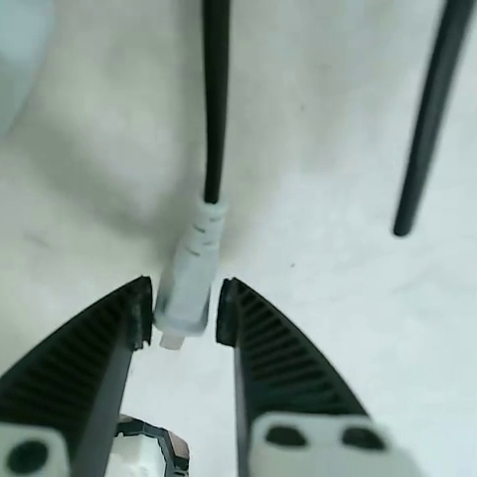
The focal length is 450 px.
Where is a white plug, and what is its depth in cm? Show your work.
Pixel: (187, 280)
Opposite edges: (166, 269), (214, 278)
Span in the image = √((214 - 166)² + (278 - 269)²) = 49 px
Real span ≈ 1.4 cm
Depth = focal length · real span / span in the image = 450 · 1.4 / 49 = 12.9 cm
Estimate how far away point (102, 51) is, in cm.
8.7
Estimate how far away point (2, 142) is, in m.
0.108
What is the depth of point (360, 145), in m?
0.093
